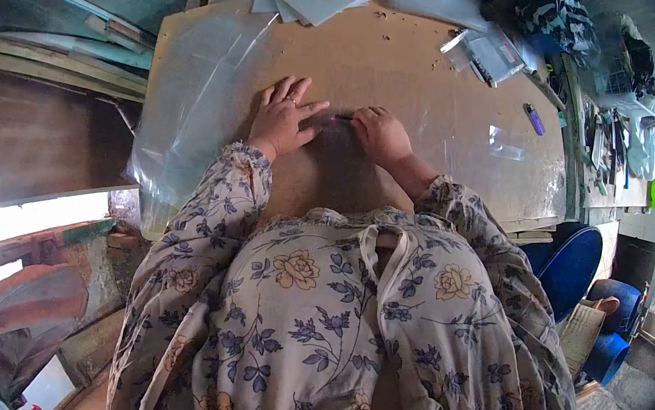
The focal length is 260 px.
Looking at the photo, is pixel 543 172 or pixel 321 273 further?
pixel 543 172

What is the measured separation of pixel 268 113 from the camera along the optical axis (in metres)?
0.393

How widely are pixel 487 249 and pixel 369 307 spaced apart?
197mm

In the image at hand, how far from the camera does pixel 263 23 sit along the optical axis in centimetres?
40.4

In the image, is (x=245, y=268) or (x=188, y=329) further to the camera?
(x=245, y=268)

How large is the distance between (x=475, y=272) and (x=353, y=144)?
0.992 feet

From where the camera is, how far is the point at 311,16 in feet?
1.330

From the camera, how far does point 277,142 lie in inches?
15.20

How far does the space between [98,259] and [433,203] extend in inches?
72.54

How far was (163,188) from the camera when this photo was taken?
0.407m

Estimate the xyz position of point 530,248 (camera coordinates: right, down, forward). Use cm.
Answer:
(61.6, 13.5, 58.4)

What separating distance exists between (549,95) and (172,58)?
0.918 meters

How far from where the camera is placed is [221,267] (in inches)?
9.50

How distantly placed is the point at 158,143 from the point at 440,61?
58.8cm

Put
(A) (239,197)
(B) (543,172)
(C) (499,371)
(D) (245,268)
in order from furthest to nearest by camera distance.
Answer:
(B) (543,172)
(A) (239,197)
(D) (245,268)
(C) (499,371)

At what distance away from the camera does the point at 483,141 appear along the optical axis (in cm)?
44.1

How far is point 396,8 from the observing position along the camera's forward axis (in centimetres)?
41.7

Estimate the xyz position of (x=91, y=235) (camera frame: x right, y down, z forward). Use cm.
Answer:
(-145.1, 19.9, 105.2)

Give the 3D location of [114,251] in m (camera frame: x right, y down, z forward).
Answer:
(-1.441, 0.326, 1.262)

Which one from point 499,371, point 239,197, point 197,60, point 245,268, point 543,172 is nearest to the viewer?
point 499,371

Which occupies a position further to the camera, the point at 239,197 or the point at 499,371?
the point at 239,197

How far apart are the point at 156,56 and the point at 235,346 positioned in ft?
1.923

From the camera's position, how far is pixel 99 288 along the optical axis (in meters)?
1.090
